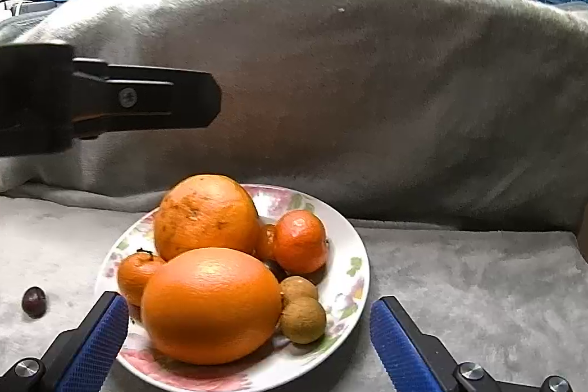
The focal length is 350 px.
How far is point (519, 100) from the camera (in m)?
0.183
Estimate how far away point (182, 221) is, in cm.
21.6
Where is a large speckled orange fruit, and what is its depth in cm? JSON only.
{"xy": [210, 305], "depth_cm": 15.7}
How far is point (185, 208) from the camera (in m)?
0.219
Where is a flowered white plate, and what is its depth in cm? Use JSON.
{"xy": [279, 361], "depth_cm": 16.7}
